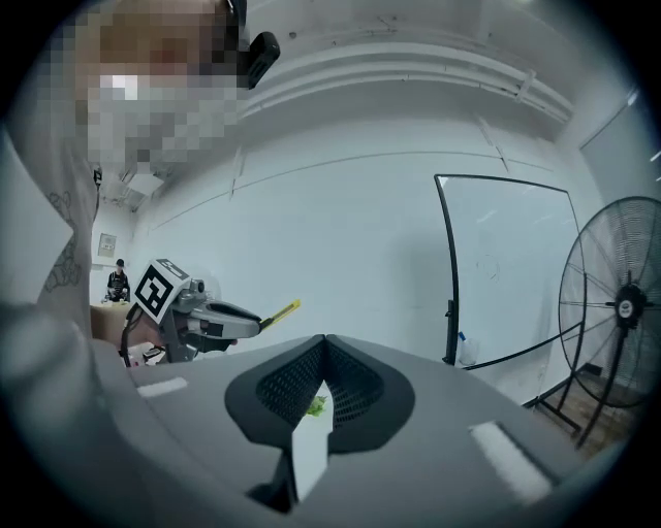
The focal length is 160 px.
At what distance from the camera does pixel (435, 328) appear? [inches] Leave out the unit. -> 30.1
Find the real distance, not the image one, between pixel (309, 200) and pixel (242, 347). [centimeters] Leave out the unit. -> 127.4
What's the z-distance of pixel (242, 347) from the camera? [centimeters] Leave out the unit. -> 108.3
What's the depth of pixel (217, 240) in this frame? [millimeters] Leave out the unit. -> 1295
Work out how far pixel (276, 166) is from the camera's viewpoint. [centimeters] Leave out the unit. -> 121.7
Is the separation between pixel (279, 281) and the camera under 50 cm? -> Nope.
